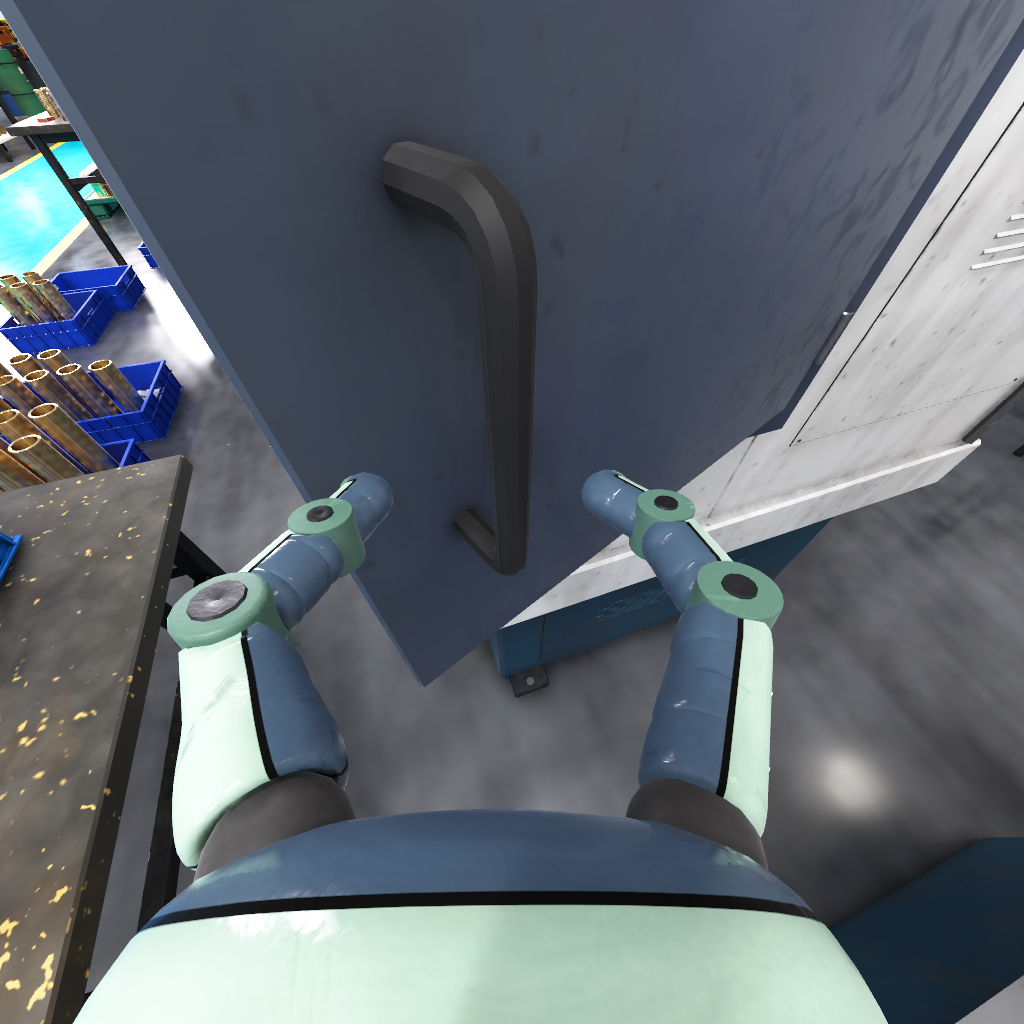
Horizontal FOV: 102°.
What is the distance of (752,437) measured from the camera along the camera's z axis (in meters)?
0.588

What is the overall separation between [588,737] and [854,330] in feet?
3.285

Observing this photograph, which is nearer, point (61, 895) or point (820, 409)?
point (61, 895)

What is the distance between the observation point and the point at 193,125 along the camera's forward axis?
0.250 ft

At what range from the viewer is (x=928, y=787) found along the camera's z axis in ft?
3.211

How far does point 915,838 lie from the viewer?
919 millimetres

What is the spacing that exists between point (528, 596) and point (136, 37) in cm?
32.3

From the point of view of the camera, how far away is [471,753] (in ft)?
3.391

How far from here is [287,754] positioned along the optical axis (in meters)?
0.041

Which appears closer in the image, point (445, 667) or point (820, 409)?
point (445, 667)

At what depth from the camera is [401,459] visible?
6.27 inches

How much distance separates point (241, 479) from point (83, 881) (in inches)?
59.95

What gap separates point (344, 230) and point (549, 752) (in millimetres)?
1161

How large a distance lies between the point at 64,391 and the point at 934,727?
124.36 inches

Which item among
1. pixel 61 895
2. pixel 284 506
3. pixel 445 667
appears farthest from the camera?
pixel 284 506

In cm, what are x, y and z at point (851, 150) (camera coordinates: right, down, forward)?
(19.8, -21.1, 23.8)

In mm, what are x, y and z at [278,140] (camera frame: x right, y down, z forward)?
(-48, -77, 84)

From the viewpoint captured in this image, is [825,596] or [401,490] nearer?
[401,490]

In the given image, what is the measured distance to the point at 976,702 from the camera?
3.596 ft

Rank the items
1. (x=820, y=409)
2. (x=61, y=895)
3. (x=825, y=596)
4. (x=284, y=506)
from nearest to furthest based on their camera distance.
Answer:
(x=61, y=895) < (x=820, y=409) < (x=825, y=596) < (x=284, y=506)

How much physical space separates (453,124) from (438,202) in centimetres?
3.5

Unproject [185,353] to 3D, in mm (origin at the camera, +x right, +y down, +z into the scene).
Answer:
(-1815, -881, 2269)

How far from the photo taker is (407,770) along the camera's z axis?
1012 mm
